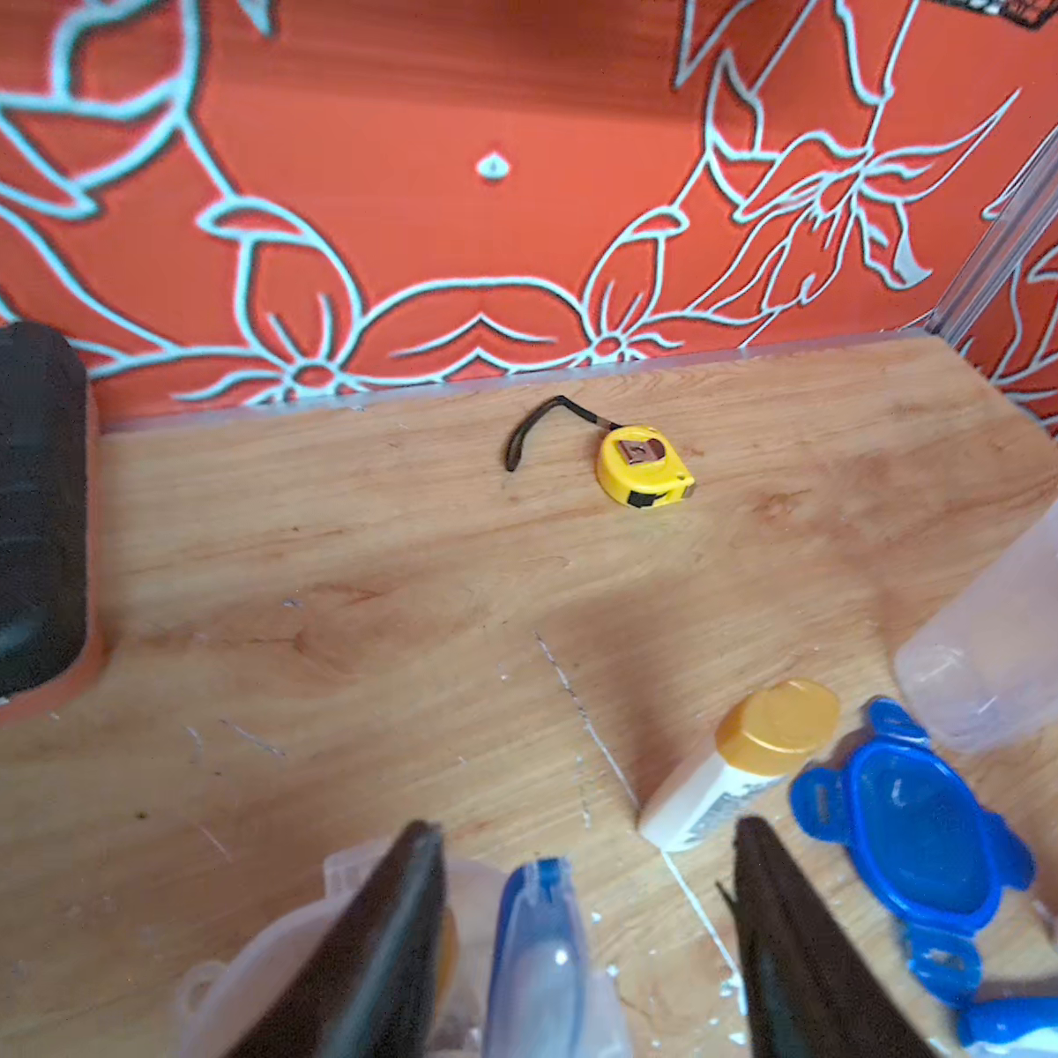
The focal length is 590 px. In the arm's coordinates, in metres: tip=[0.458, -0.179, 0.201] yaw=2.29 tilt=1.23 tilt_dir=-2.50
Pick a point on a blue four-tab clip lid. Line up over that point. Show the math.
Blue four-tab clip lid: at (939, 853)
Going straight down, the gripper lands at: (485, 998)
Offset right in the image ~ 0.217 m
Offset up in the image ~ 0.057 m
Image right, in the arm's axes = (cos(yaw), sin(yaw)) = (cos(2.29), sin(2.29)) = (-0.659, 0.752)
Image up, in the arm's axes = (-sin(yaw), cos(yaw)) = (-0.752, -0.659)
Move = offset right * image right + offset up * image up = 0.217 * (-0.659, 0.752) + 0.057 * (-0.752, -0.659) = (-0.186, 0.126) m
New position = tip + move = (0.458, -0.179) + (-0.186, 0.126) = (0.272, -0.053) m
Length of the move = sqrt((-0.186)**2 + 0.126**2) = 0.225 m
Lined up already (within 0.02 m)? 0.225 >= 0.02, so no
